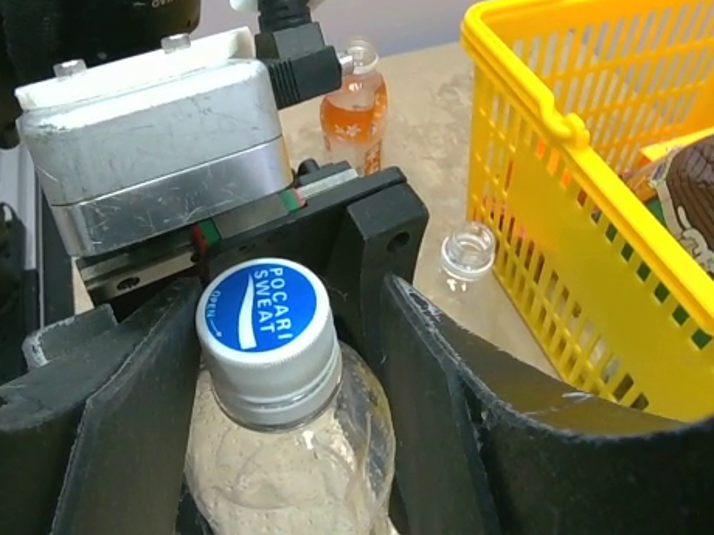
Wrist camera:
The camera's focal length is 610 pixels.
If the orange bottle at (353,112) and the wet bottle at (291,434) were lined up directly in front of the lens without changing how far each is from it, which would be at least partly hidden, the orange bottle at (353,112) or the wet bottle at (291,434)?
the orange bottle

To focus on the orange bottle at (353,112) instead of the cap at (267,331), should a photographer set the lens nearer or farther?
farther

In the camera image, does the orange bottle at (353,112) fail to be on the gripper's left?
yes

